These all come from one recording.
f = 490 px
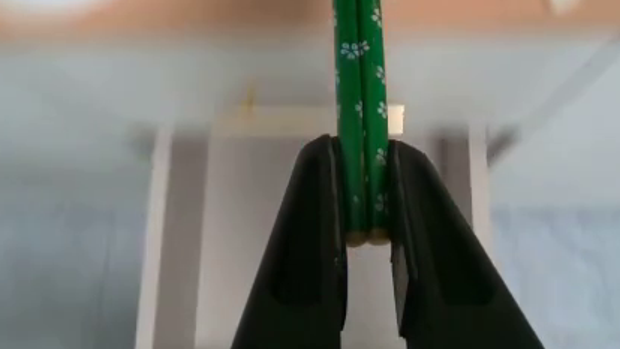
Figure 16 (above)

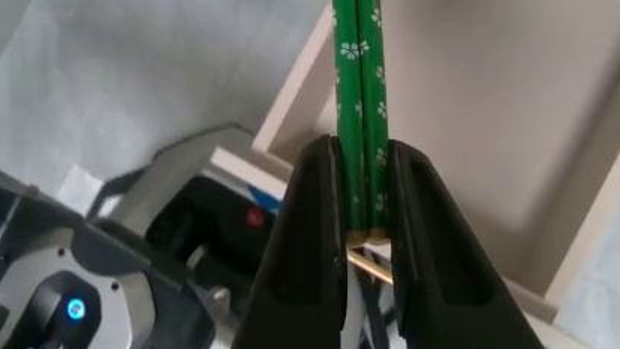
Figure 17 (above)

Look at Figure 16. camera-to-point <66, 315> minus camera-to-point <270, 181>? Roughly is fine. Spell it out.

thirty-six centimetres

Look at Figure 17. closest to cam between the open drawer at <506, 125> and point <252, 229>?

the open drawer at <506, 125>

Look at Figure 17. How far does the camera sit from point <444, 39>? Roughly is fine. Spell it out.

sixty-three centimetres

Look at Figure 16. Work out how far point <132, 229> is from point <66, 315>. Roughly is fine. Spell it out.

twenty-two centimetres

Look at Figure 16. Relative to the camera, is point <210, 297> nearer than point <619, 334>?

yes

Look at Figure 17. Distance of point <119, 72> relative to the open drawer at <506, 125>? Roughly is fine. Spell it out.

eighty-eight centimetres

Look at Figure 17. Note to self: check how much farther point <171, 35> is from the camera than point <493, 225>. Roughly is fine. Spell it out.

forty-nine centimetres

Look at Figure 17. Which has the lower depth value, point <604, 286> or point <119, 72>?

point <604, 286>

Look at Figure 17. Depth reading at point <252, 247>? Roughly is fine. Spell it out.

eighty-five centimetres

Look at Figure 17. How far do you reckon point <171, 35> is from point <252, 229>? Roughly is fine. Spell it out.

fifty-three centimetres

